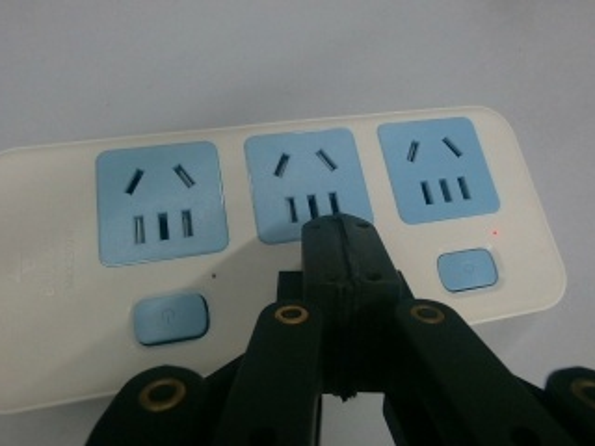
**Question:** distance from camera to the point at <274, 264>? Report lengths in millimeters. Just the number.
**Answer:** 111

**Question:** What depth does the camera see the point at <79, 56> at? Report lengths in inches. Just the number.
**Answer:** 6.3

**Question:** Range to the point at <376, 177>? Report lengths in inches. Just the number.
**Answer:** 4.8

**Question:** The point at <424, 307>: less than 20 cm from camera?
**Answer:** Yep

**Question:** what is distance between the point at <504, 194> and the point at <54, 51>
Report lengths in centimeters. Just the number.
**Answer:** 17.5

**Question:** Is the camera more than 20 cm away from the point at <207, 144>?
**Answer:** Nope

